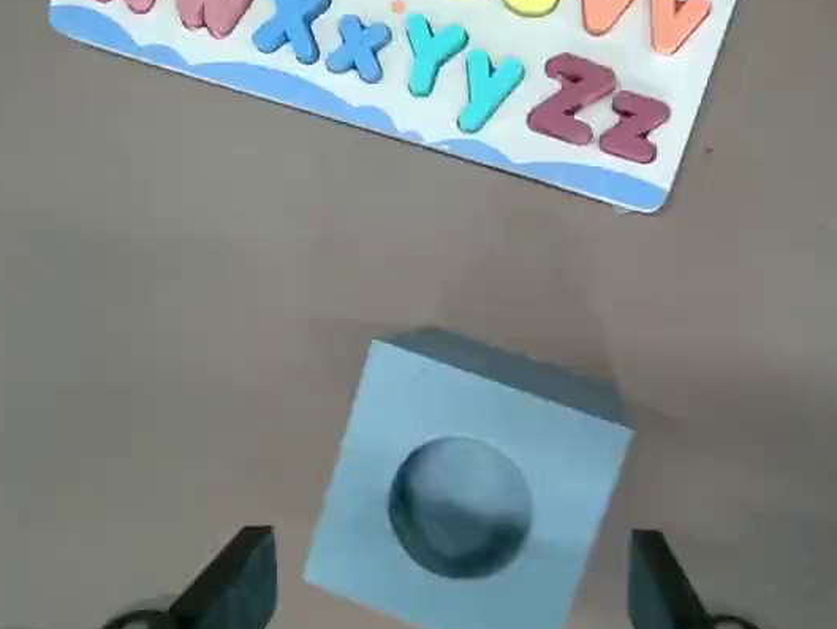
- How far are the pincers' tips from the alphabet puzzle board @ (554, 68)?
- 0.198m.
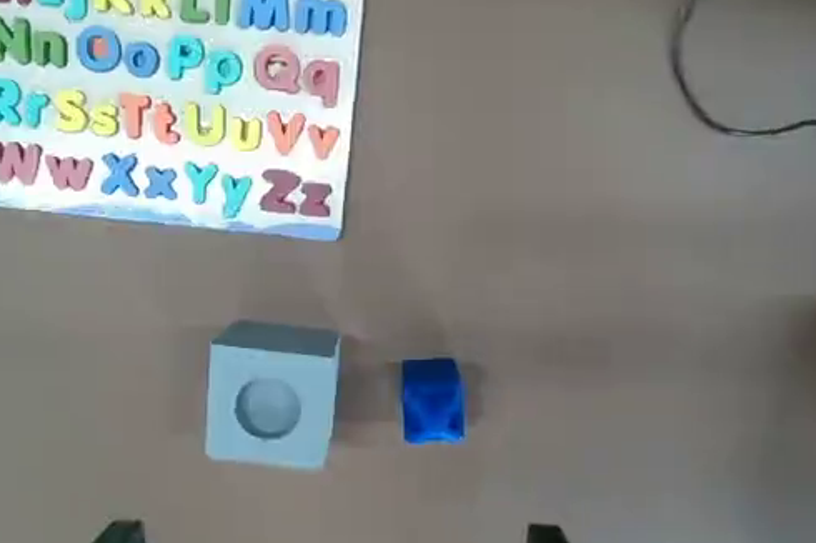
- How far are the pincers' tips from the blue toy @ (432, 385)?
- 0.341m.
